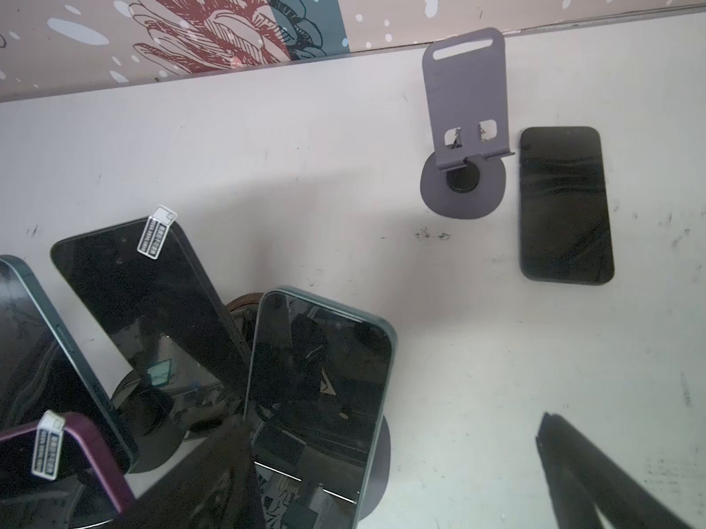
[request] If the gripper traveled in a straight line from the camera to each object, which trip would be shorter, the teal-edged phone near (317, 389) or the black phone near (566, 206)?
[reply] the teal-edged phone
[request] For a narrow frame that holds only half the photo, right or left, which half should go in so the black phone near (566, 206) is included?
[reply] right
[request] If the black phone near (566, 206) were pushed straight away from the teal-edged phone near (317, 389), which way would it move from the camera's view, right or left?
[reply] right
